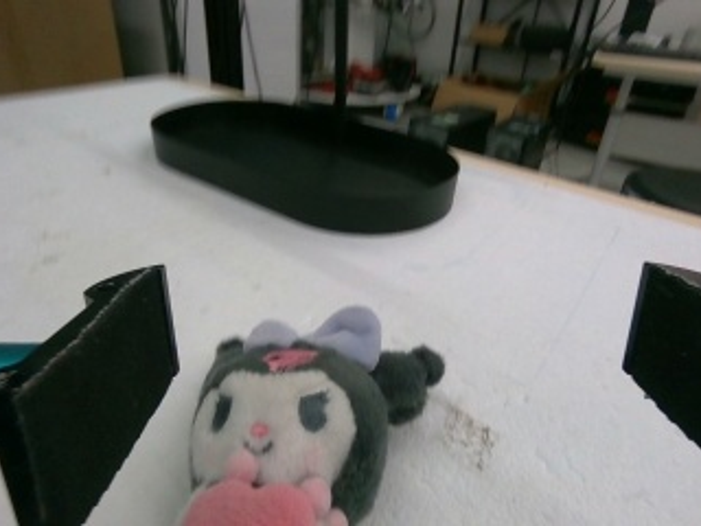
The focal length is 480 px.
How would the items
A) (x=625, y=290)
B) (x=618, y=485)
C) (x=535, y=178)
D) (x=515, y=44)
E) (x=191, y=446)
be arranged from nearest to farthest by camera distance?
1. (x=191, y=446)
2. (x=618, y=485)
3. (x=625, y=290)
4. (x=535, y=178)
5. (x=515, y=44)

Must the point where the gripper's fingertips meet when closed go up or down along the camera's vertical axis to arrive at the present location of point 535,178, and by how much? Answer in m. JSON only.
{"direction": "up", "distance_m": 0.085}

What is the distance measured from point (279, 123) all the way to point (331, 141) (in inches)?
2.90

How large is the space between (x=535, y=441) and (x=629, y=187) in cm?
105.3

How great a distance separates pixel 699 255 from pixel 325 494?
33.4 cm

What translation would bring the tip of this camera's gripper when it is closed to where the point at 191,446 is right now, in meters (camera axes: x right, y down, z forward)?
(-0.054, 0.046, 0.023)

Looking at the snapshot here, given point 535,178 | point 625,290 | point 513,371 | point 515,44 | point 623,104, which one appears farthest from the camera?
point 515,44

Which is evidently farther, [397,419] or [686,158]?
[686,158]

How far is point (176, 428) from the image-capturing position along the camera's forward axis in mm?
182

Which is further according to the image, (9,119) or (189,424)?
(9,119)

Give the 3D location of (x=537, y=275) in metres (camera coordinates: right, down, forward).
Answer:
(0.116, 0.007, 0.295)

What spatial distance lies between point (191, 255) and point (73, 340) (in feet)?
0.765

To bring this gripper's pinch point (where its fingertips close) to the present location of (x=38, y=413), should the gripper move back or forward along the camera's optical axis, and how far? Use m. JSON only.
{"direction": "back", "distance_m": 0.054}

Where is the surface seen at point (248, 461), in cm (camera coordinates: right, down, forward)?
(-2.6, 5.0, 12.0)

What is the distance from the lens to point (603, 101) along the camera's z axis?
2.103 meters

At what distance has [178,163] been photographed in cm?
39.4

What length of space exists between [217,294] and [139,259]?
0.062m

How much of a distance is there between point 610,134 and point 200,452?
1.806 meters

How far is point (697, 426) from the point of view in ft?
0.234

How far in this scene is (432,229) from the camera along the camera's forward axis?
0.341m

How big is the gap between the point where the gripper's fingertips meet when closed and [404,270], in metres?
0.180

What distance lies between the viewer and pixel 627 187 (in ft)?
3.505

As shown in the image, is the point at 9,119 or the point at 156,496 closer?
the point at 156,496

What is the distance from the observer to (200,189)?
373 millimetres

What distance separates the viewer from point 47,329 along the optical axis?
0.226 metres

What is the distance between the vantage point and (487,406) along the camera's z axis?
0.201 meters

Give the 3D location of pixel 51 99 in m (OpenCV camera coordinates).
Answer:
(-0.381, -0.208, 0.599)
